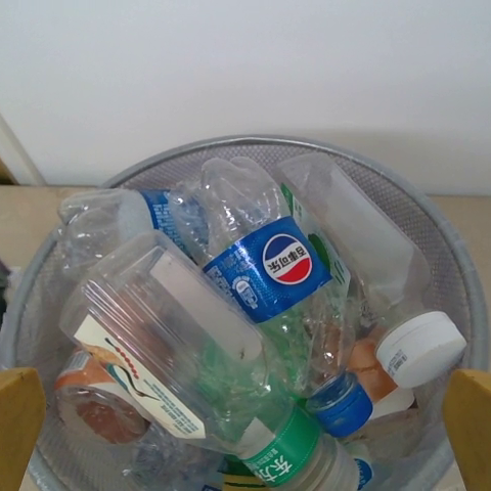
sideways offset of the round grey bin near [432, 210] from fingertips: 11.2 cm to the right
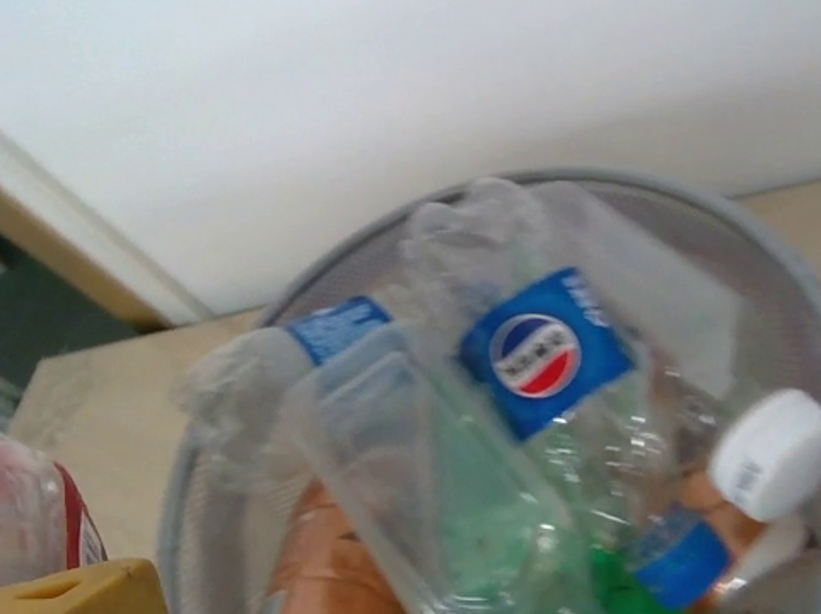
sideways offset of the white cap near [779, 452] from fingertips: 8.1 cm to the right
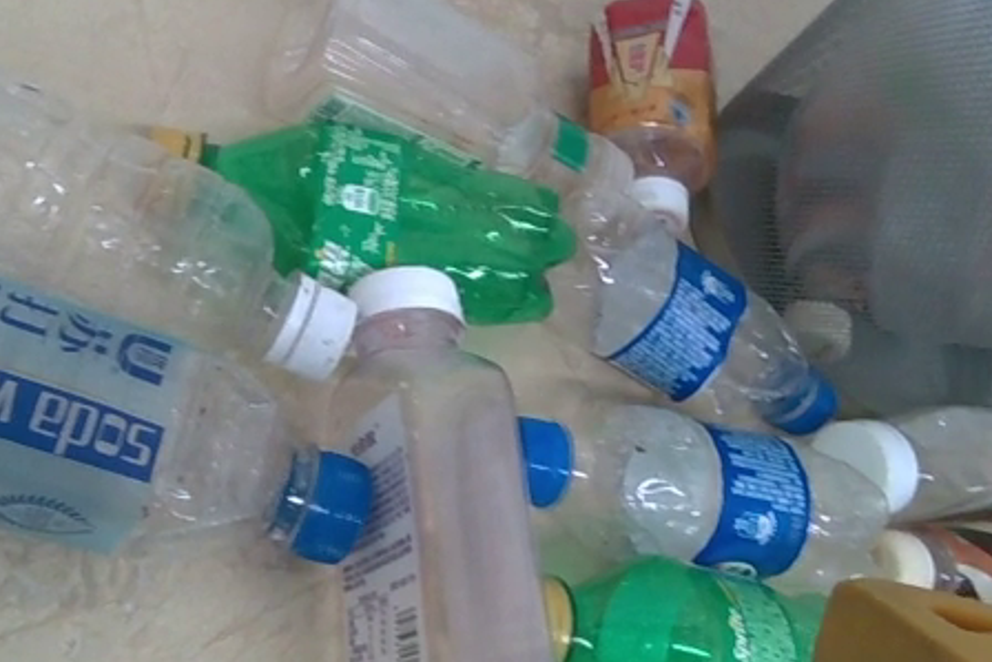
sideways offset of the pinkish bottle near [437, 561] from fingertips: 1.6 cm to the right
